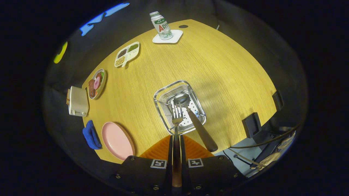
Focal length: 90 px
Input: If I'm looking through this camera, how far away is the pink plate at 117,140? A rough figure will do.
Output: About 27 cm.
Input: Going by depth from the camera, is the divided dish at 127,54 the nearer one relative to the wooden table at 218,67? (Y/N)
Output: N.
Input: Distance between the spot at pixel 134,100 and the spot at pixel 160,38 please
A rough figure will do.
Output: About 37 cm.
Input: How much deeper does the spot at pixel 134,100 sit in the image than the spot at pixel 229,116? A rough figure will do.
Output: About 7 cm.
